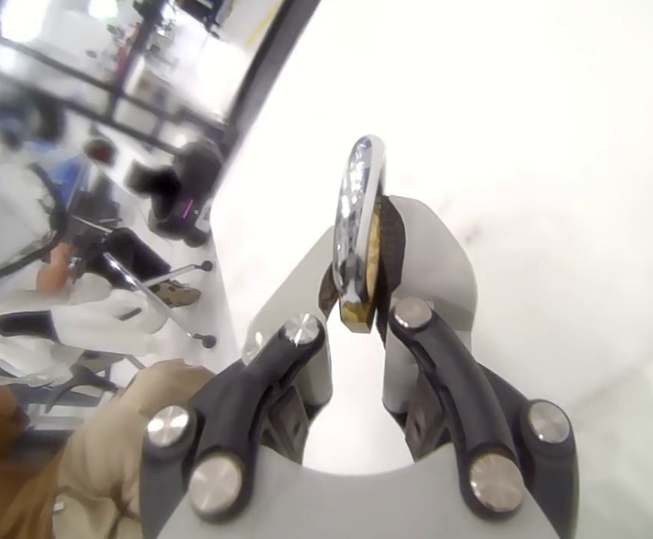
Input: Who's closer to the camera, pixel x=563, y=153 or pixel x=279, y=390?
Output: pixel x=279, y=390
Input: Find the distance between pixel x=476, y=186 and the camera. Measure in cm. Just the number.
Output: 17.2
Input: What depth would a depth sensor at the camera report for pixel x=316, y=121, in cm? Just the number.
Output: 33.2
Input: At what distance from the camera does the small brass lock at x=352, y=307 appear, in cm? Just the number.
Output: 9.3
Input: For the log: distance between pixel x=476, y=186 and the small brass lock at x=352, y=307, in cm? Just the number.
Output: 11.4
